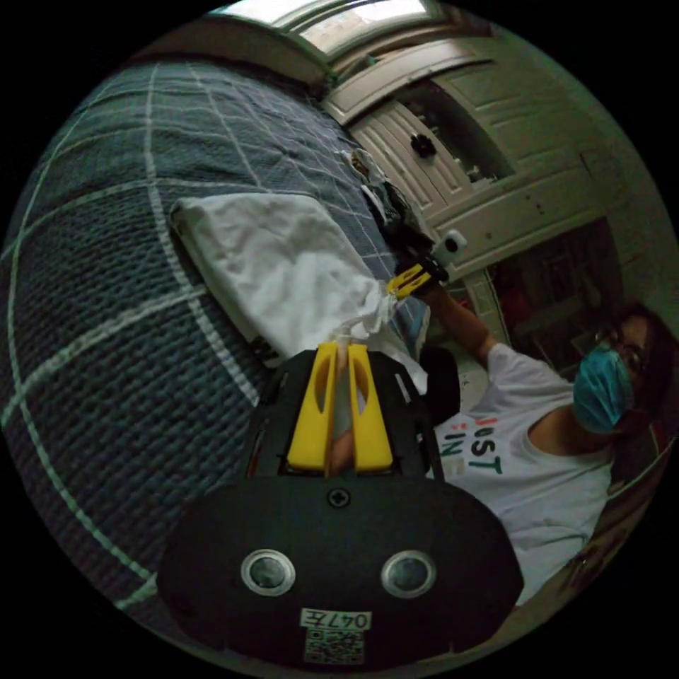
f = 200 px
Does the camera see point (203, 336) at a greater distance than point (254, 263)? Write 1 for yes and 0 for no.

0

Please compare point (452, 385) and point (426, 318) and say which is nearer to the camera.

Point (452, 385)

Which one is deeper in the image, point (266, 485) or point (457, 284)?

Point (457, 284)

What's the spatial distance between point (203, 336) and point (452, 385)?

Around 0.659 m

Distance of point (203, 402) from the lens?

Around 0.124 m

